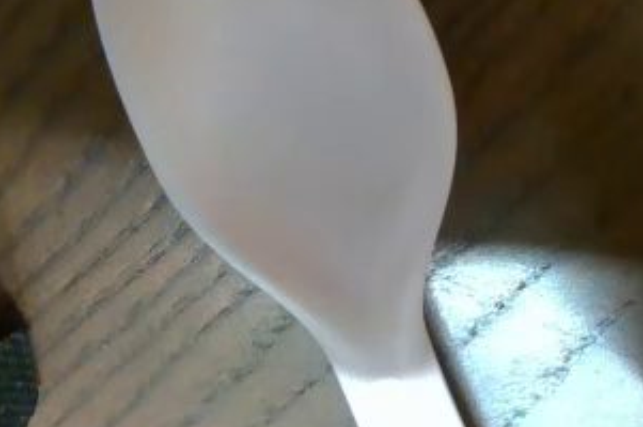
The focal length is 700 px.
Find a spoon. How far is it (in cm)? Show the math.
Pixel: (276, 60)
Opposite edges: (191, 223), (454, 115)
Size in the image = √((454 - 191)² + (223 - 115)²) = 284 px
Real size ≈ 3.1 cm
Depth = focal length · real size / size in the image = 700 · 3.1 / 284 = 7.6 cm
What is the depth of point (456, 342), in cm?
9.3
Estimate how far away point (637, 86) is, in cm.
7.7
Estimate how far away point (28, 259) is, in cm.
8.9
